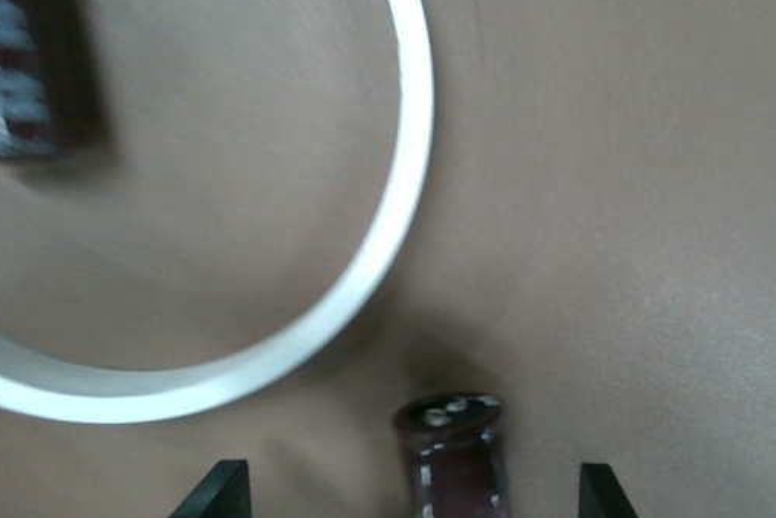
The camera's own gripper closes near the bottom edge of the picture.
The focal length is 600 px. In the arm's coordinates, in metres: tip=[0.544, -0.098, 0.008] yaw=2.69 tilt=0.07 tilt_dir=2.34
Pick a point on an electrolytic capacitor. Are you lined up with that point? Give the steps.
Electrolytic capacitor: pixel (461, 514)
Where the gripper would land: (414, 499)
Error right in the image ≈ 0.012 m
Error up in the image ≈ -0.002 m
Image right, in the arm's axes = (cos(yaw), sin(yaw)) = (cos(2.69), sin(2.69)) = (-0.900, 0.436)
Image up, in the arm's axes = (-sin(yaw), cos(yaw)) = (-0.436, -0.900)
Move = error right · image right + error up · image up = 0.012 · (-0.900, 0.436) + (-0.002) · (-0.436, -0.900) = (-0.010, 0.007) m
Target = tip + move = (0.544, -0.098) + (-0.010, 0.007) = (0.534, -0.091) m
Distance to move = √((-0.010)² + 0.007²) = 0.012 m
Lined up (within 0.02 m)? 0.012 < 0.02, so yes
